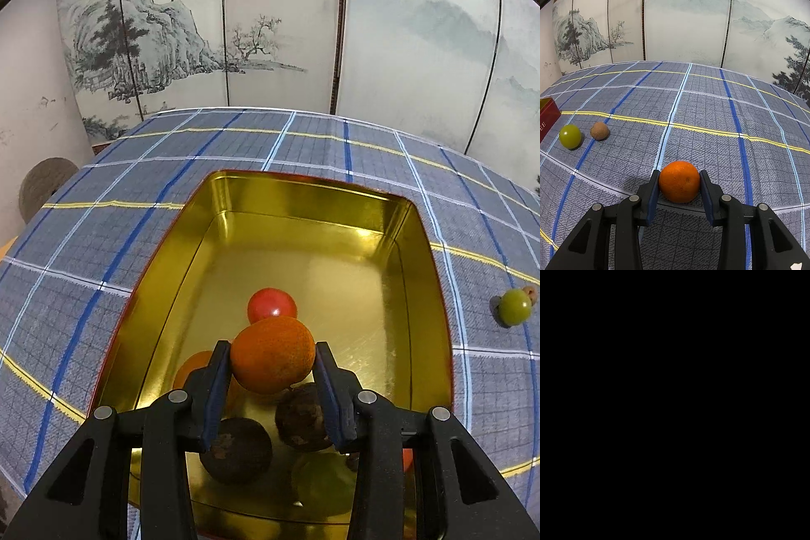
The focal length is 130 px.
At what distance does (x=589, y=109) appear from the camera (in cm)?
21.5

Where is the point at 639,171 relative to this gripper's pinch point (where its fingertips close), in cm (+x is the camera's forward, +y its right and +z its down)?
(0.6, -4.4, -0.2)

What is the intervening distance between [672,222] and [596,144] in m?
0.140

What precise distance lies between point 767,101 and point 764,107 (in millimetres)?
41

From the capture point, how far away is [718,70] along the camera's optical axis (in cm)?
37.6

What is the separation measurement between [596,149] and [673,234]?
14.1 cm

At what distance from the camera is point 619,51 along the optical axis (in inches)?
32.56

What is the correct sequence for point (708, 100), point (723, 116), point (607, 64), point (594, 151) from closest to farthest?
point (594, 151), point (723, 116), point (708, 100), point (607, 64)

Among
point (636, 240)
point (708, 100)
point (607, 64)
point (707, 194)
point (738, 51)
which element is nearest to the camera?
point (636, 240)

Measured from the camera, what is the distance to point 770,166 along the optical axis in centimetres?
13.4

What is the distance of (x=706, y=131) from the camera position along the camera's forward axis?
17.6 centimetres

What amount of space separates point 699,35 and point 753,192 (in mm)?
779

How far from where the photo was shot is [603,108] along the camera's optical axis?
0.213 meters

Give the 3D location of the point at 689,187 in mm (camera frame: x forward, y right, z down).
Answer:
(98, 12, 43)

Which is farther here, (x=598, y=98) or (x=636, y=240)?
(x=598, y=98)

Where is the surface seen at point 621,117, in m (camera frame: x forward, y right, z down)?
(0.195, -0.088, -0.030)

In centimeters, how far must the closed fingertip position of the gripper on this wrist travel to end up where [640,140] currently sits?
7.1

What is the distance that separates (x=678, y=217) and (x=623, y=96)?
23.5 centimetres

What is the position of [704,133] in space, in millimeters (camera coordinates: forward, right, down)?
(174, 41, -3)

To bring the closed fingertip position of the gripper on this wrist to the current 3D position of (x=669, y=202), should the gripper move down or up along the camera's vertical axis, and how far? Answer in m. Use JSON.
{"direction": "down", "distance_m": 0.022}

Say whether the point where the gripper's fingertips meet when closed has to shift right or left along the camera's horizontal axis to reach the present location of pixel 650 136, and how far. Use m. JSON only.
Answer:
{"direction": "left", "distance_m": 0.038}

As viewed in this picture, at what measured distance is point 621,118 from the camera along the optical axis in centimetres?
19.4

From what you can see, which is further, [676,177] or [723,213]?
[676,177]

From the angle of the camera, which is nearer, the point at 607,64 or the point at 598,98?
the point at 598,98

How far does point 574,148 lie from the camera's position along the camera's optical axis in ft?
0.490

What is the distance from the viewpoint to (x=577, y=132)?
0.145 m

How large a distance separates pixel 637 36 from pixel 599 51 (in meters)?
0.572
